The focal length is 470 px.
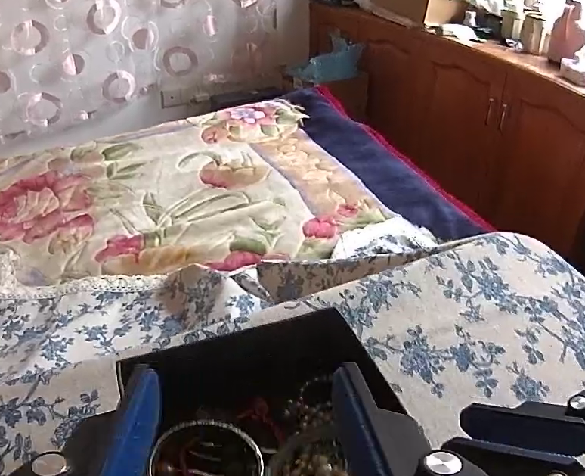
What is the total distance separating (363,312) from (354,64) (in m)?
1.687

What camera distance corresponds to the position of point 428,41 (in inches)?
60.58

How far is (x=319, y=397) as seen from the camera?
0.272 m

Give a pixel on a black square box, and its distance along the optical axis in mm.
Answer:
[240,341], 247 mm

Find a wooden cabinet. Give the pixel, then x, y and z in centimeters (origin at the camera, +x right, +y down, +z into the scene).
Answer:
(512,107), at (70.1, -41.2, 131.5)

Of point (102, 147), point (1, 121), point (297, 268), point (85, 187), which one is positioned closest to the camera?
point (297, 268)

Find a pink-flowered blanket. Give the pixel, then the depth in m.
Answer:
[113, 214], 0.943 m

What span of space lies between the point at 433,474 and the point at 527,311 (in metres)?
0.322

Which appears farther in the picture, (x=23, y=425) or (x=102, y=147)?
(x=102, y=147)

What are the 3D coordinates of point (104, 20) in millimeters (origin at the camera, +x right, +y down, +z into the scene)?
(-749, -905, 1652)

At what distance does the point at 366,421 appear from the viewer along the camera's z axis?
0.098 m

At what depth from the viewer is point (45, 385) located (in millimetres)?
267

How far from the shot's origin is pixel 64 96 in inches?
68.12

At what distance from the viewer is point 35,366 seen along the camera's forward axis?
49.1 centimetres

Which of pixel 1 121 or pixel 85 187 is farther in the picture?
pixel 1 121

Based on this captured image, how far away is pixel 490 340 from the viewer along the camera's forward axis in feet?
1.063

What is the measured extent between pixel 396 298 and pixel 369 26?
1.704 metres

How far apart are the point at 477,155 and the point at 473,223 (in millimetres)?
667

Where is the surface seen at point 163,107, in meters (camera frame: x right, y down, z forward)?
(-0.575, -0.596, 2.000)

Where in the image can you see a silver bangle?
[207, 462]

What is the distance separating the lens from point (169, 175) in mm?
1084
